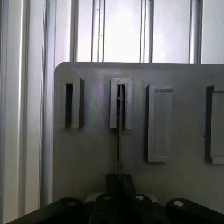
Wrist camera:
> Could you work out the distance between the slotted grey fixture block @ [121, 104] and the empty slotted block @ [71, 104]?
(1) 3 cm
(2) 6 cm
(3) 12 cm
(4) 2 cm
1
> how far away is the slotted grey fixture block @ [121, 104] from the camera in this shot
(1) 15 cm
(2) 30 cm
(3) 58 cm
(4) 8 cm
1
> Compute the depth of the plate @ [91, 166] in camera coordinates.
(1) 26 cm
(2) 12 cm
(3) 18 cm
3
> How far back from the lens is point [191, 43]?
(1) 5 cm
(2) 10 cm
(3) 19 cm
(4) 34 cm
3
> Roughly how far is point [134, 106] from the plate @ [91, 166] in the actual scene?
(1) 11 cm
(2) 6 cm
2
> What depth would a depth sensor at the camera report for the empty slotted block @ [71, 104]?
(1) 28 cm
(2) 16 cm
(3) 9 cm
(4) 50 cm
2
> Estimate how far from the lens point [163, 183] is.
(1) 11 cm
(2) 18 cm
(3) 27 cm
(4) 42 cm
2
